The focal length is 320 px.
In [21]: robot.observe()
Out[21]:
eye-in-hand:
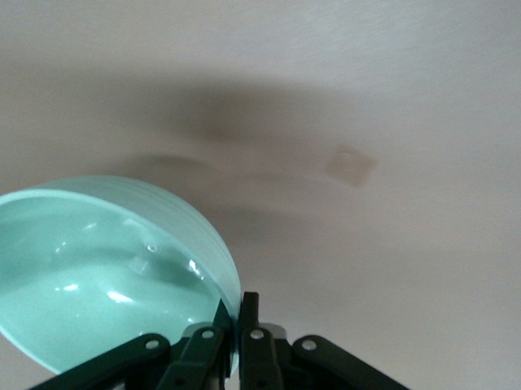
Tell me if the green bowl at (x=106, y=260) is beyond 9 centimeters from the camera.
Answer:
yes
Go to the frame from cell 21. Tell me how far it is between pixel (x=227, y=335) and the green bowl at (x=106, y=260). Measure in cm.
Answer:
8.8
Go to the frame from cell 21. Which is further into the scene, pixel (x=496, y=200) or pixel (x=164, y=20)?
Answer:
pixel (x=496, y=200)
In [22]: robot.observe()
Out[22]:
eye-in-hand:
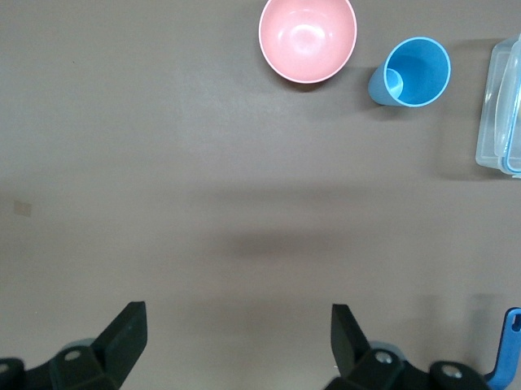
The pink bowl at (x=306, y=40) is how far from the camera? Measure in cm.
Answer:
46.7
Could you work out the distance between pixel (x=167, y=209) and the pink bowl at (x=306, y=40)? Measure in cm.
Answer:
34.7
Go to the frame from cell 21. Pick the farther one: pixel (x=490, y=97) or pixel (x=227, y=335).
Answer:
pixel (x=490, y=97)
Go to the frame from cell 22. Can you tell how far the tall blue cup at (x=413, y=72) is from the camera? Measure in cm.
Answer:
45.3
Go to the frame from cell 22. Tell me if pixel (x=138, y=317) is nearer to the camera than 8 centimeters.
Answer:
no
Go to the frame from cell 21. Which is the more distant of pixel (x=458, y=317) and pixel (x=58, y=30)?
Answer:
pixel (x=458, y=317)
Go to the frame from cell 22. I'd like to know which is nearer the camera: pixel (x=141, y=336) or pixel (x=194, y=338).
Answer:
pixel (x=141, y=336)
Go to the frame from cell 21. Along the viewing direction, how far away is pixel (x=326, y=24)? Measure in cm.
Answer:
18.7
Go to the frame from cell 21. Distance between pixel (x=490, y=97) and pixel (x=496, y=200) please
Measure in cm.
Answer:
7.4
